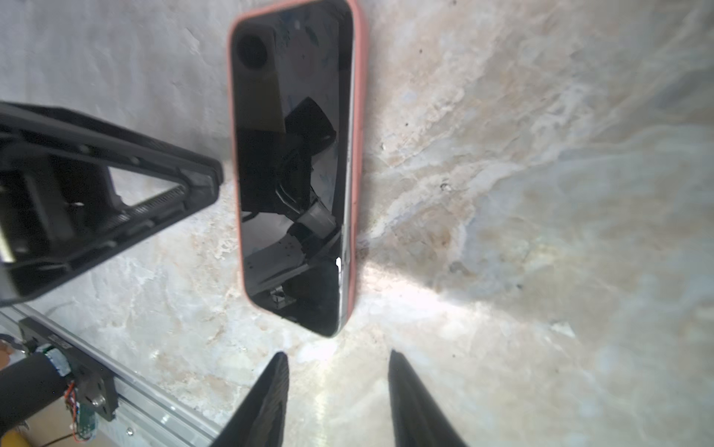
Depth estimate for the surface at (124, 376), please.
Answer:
283 mm
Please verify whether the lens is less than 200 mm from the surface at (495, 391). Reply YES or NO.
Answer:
YES
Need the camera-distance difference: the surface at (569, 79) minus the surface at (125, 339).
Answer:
-172 mm
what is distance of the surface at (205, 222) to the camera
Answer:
175 mm
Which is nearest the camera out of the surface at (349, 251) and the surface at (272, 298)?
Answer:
the surface at (349, 251)
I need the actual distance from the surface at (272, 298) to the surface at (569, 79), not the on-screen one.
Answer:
161 mm
